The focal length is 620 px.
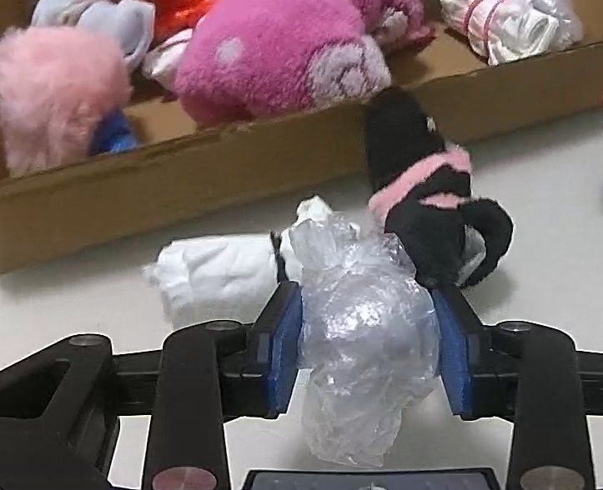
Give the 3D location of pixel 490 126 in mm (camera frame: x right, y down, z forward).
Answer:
(79, -49, 249)

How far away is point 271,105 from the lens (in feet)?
0.725

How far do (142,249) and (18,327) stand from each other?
57 mm

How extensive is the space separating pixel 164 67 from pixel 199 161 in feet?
0.308

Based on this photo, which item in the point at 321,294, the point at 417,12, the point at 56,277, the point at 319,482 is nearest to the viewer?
the point at 319,482

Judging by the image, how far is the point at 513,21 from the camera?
28.1 centimetres

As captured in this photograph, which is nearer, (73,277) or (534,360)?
(534,360)

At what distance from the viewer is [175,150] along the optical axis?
20.6 centimetres

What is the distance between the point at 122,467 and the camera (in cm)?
17.6

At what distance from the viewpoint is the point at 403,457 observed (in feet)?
0.567

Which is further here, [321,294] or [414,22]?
[414,22]

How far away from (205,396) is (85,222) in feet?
0.480

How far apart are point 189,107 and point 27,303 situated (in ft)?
0.324

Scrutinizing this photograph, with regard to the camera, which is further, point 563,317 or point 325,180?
point 325,180

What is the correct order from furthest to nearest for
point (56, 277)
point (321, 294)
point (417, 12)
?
1. point (417, 12)
2. point (56, 277)
3. point (321, 294)

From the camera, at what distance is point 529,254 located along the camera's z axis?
222 millimetres

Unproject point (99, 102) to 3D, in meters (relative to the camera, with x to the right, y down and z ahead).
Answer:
(-0.079, -0.053, 0.229)

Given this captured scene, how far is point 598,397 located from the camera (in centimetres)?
9.3

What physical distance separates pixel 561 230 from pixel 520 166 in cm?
4.0

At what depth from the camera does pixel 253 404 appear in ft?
0.346

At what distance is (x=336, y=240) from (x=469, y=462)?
7.6cm

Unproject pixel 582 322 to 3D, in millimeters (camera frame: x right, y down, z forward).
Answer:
(95, 29, 199)

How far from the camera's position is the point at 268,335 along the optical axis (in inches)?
4.54
